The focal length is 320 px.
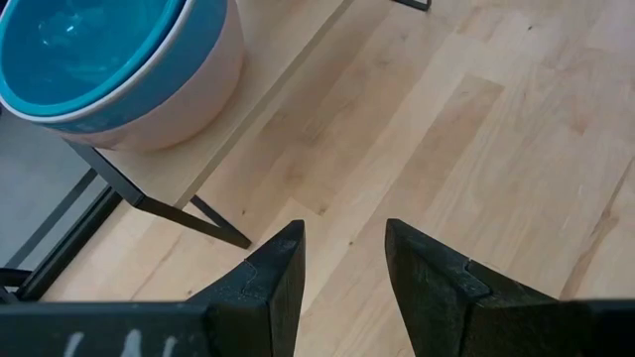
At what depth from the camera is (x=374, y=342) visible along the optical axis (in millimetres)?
315

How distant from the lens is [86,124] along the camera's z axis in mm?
189

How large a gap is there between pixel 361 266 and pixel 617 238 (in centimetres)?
24.5

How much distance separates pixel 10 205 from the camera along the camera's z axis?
59.58 inches

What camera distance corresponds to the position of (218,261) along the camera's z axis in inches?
15.04

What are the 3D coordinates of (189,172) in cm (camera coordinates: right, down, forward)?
(-10.5, -0.8, 25.6)

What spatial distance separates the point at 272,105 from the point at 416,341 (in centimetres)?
40.2

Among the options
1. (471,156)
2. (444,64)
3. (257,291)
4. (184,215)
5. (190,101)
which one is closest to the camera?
(257,291)

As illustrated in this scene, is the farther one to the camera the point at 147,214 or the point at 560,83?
the point at 147,214

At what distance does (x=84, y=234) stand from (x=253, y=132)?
267 mm

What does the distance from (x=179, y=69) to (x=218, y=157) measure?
84 mm

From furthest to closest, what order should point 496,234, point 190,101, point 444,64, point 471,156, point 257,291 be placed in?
point 444,64, point 471,156, point 496,234, point 190,101, point 257,291

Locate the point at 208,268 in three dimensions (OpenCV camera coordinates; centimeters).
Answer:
(-13.3, 10.3, 38.1)

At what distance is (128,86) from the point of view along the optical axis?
0.18m

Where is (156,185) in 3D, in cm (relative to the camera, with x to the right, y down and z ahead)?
(-13.2, 0.3, 25.7)

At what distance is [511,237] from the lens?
1.057 ft

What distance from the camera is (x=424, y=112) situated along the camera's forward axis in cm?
39.2

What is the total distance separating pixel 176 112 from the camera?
21.3cm

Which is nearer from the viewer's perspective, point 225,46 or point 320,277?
point 225,46

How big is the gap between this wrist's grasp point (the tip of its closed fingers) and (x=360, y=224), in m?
0.26

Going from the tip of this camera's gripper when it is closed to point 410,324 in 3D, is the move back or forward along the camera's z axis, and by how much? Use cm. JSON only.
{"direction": "back", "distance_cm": 2.3}

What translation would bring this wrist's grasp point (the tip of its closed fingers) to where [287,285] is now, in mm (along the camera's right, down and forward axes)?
(-17, 4, -38)

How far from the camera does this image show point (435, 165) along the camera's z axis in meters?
0.37

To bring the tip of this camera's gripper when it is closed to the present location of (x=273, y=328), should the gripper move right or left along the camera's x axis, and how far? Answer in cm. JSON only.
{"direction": "left", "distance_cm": 1.9}

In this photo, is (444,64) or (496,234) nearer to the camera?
(496,234)

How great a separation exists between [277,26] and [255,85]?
0.07 meters

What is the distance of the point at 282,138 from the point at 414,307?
0.36m
